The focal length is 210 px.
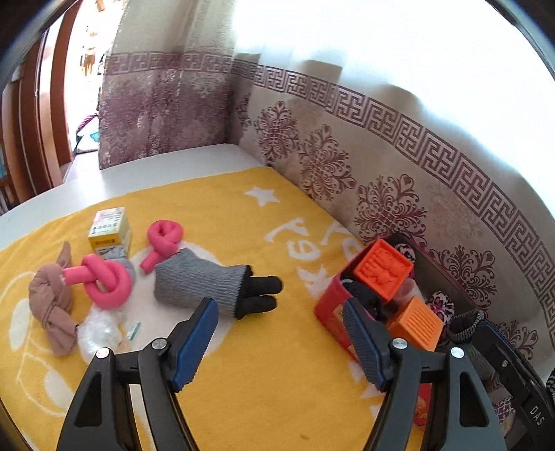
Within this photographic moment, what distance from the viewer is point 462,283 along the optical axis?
223 mm

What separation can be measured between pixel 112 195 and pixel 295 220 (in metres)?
0.33

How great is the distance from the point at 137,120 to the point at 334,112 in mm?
435

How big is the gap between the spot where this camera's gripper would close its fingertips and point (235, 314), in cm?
6.2

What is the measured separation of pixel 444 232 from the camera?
227 mm

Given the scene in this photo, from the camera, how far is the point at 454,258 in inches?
8.86

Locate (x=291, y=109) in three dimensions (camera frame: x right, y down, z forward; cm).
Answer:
(2.1, -26.8, 36.2)

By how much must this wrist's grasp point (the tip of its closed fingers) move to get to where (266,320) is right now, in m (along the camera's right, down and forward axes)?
(-0.015, 0.043, 0.078)

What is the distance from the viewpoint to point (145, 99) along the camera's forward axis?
332 millimetres

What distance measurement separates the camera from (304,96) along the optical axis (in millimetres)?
328

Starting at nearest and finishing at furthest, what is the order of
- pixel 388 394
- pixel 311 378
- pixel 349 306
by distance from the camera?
1. pixel 388 394
2. pixel 349 306
3. pixel 311 378

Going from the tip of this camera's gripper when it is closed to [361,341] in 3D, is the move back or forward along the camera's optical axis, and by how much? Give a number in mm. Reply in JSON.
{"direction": "back", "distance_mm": 49}

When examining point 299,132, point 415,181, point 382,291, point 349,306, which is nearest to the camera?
point 349,306

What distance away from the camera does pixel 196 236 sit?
268 millimetres

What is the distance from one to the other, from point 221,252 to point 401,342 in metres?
0.23

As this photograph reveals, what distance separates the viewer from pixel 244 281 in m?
0.18

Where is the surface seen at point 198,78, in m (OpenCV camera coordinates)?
(-0.179, -0.359, 0.333)

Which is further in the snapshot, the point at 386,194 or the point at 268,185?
the point at 268,185

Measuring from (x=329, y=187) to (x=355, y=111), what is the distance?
0.14m

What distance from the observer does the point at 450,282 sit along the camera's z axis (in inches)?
9.48

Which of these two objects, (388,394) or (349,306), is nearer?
(388,394)

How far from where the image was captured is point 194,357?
2.94 inches

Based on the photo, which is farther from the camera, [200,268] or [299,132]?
[299,132]

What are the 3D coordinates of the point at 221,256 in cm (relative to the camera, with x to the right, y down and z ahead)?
(-7.2, 1.5, 25.4)

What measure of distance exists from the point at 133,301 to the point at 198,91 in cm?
44.2

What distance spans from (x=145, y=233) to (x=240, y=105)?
1.456 ft

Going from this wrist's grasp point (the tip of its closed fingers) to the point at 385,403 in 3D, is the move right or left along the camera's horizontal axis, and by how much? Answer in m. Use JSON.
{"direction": "right", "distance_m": 0.032}
